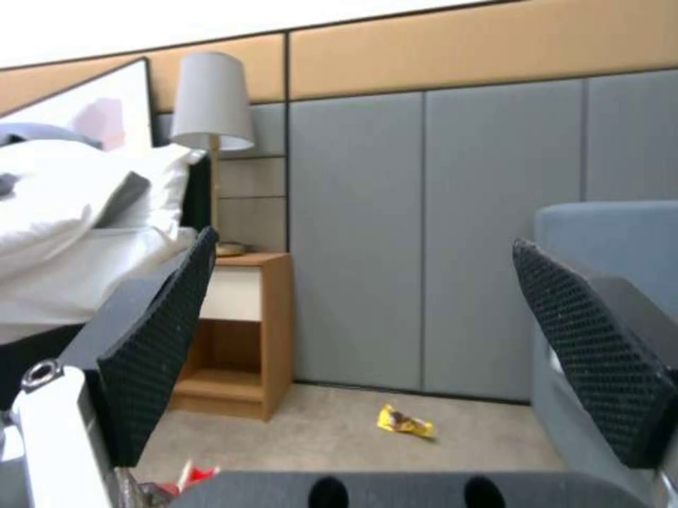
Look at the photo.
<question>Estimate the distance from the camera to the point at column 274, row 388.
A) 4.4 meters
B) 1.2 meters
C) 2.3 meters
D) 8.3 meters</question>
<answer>B)</answer>
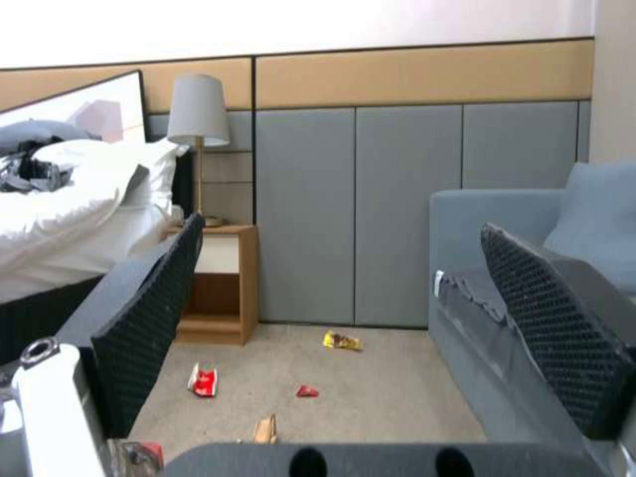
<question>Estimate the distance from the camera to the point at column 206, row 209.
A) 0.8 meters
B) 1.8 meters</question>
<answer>B)</answer>
